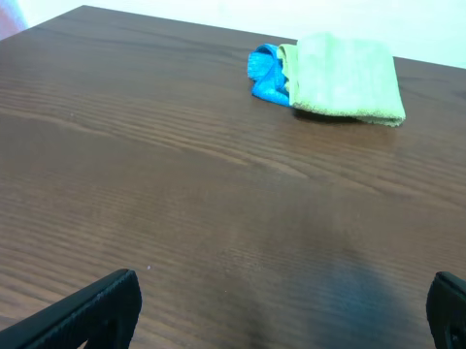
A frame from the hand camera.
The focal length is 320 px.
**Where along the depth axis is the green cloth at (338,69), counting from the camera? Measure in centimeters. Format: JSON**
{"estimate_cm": 38.9}

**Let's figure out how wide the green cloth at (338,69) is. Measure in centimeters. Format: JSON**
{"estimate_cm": 14.4}

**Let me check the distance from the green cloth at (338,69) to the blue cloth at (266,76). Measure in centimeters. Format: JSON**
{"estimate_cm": 9.7}

